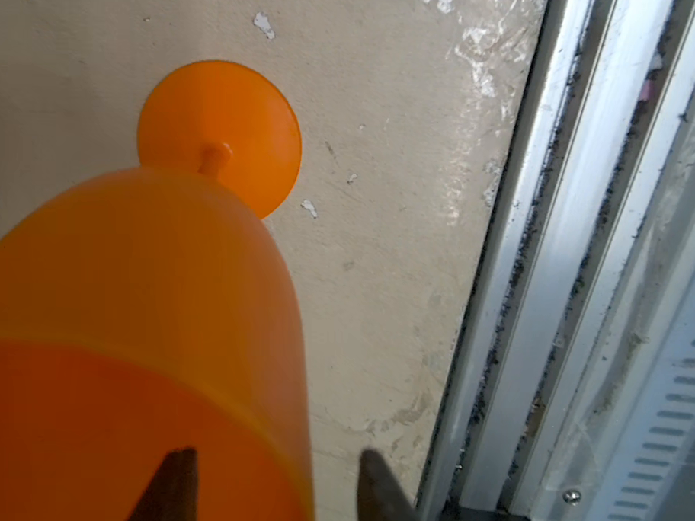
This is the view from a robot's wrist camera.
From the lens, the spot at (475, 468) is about 13 inches away.
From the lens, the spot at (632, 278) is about 10 inches away.
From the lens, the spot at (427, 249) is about 10 inches away.
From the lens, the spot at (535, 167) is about 9 inches away.
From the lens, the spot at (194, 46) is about 8 inches away.
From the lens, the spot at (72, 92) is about 8 inches away.
